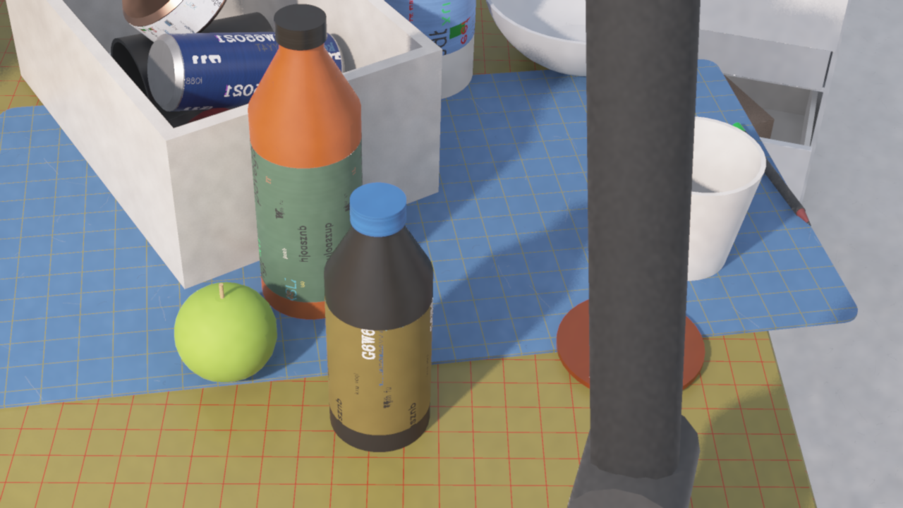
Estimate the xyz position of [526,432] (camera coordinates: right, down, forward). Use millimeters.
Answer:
(45, 107, 835)

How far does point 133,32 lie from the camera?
113.4cm

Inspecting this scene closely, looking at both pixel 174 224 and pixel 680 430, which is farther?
pixel 174 224

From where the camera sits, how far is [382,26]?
3.190 ft

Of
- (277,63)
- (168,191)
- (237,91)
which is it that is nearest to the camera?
(277,63)

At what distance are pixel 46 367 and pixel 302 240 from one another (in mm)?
177

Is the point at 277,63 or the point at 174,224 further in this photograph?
the point at 174,224

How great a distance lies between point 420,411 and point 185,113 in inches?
13.97

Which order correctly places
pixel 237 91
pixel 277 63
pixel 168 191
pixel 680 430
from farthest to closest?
1. pixel 237 91
2. pixel 168 191
3. pixel 277 63
4. pixel 680 430

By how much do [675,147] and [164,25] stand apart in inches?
21.36

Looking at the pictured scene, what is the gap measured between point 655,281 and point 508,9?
629 mm

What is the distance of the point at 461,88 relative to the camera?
110.8 centimetres

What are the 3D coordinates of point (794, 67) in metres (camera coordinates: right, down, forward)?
(0.518, -0.282, 2.107)

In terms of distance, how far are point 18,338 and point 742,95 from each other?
1.57m

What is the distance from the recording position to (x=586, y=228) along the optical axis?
98.1 centimetres

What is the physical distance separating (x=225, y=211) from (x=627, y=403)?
0.38 meters

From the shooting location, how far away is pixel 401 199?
737mm

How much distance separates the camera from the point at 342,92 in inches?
32.22

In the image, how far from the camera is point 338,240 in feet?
2.84

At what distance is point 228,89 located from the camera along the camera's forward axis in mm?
963

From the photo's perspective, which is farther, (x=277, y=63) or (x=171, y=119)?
(x=171, y=119)

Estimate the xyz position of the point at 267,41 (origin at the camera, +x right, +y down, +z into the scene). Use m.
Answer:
(-0.130, -0.149, 0.983)

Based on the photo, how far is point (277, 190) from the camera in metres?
0.84
